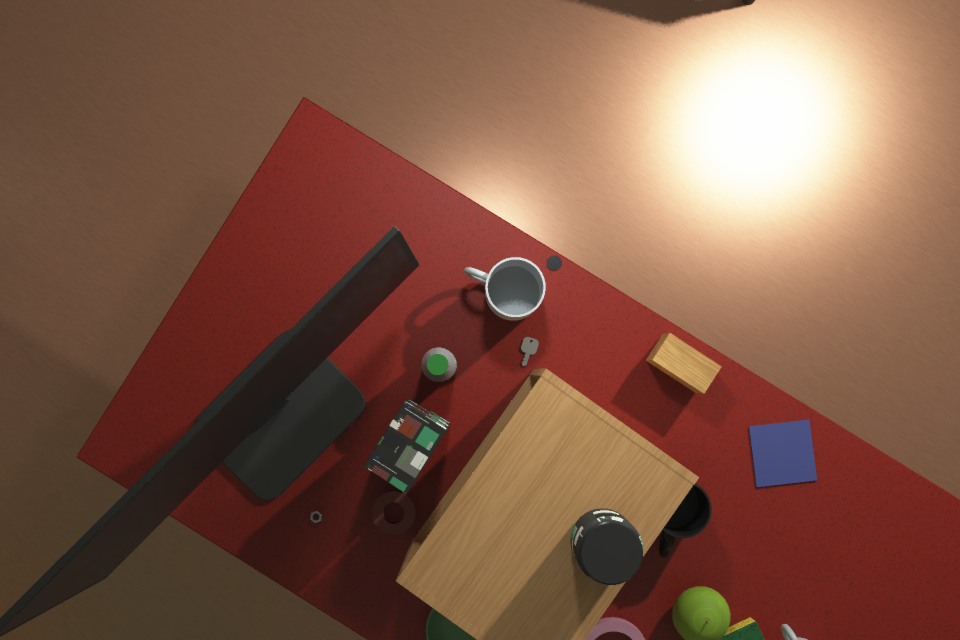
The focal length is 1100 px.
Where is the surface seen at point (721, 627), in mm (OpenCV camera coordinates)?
(343, 437, 1570)

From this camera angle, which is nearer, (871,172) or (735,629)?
(735,629)

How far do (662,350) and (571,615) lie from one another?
1.437 ft

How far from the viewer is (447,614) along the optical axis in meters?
1.326

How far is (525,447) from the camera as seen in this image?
1335 mm

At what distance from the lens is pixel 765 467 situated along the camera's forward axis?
1.647 metres

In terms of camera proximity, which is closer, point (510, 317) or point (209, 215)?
point (510, 317)

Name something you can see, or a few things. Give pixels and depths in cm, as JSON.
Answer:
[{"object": "jar", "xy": [606, 546], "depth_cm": 123.2}, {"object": "tile", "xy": [782, 453], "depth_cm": 164.8}]

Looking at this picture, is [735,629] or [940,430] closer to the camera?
[735,629]

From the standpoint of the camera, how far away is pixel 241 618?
7.406 feet

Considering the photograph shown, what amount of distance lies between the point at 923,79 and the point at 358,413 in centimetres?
144.2

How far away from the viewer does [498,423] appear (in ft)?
5.390

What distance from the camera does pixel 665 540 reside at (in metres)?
1.619

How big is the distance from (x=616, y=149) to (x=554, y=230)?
8.40 inches

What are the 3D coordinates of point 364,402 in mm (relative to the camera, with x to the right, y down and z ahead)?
(-172, 123, 1646)

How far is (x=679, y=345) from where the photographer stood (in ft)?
5.230

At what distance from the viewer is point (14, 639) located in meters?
2.255

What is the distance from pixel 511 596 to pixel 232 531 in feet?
1.697
